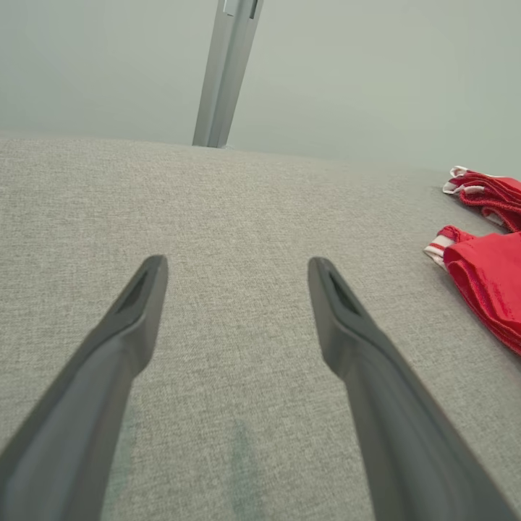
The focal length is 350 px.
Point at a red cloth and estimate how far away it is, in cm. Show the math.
Location: (507, 200)
Edges: (490, 217), (511, 179)
Size in pixels = sqrt((511 - 490)**2 + (217 - 179)**2) = 43 px
Physical size ~ 4.6 cm
Depth = focal length * physical size / size in pixels = 350 * 4.6 / 43 = 37.4 cm
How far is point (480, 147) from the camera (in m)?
0.918
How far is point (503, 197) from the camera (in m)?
0.378
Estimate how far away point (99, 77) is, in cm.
56.4
